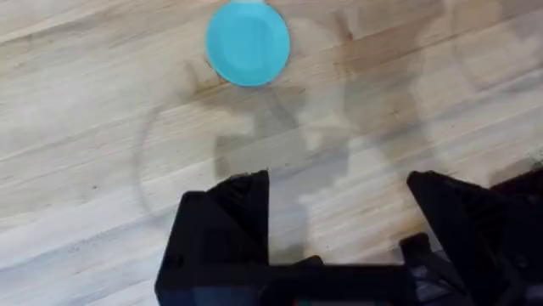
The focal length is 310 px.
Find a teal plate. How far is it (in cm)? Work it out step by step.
Pixel: (247, 42)
Endpoints: (205, 43), (289, 43)
Size in the image = 289 - 205 = 84 px
Physical size: about 11.5 cm
Distance = focal length * physical size / size in the image = 310 * 11.5 / 84 = 42.4 cm
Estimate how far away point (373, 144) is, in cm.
47.2
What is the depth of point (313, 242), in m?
0.479
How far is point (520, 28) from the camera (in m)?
0.478
